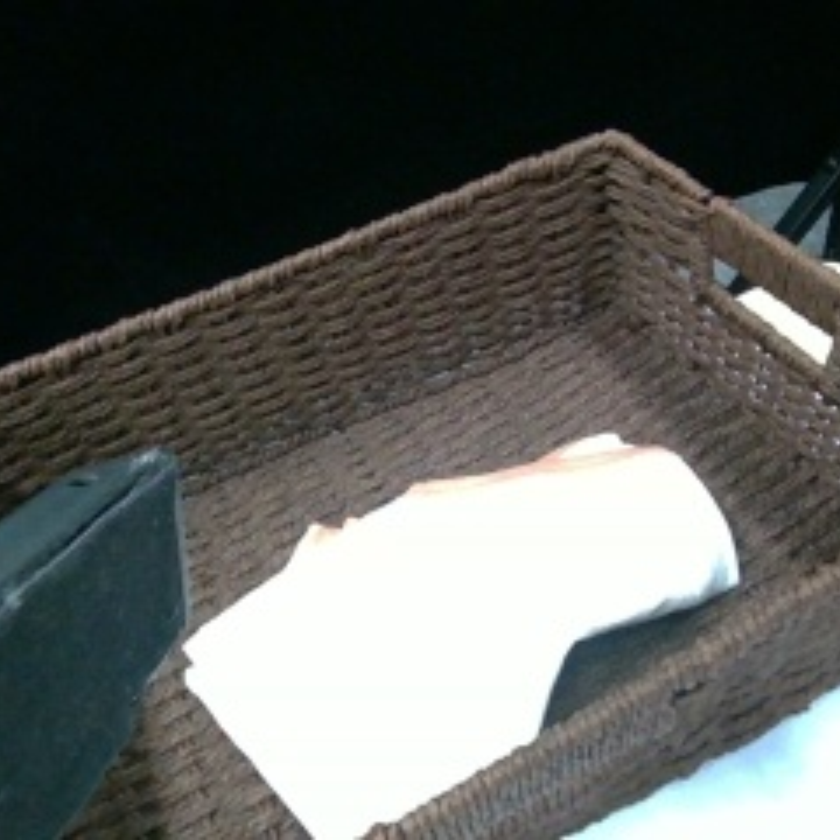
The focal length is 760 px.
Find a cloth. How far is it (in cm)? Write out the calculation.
Position in the image: (372, 673)
Endpoints: (255, 761), (660, 449)
Size in pixels = sqrt((660 - 255)^2 + (761 - 449)^2) = 511 px
True size ≈ 22.3 cm
Distance = focal length * true size / size in pixels = 760 * 22.3 / 511 = 33.2 cm
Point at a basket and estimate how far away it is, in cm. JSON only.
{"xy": [519, 323], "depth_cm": 45.4}
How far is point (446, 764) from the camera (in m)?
0.29
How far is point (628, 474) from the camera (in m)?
0.35
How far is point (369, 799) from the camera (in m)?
0.29
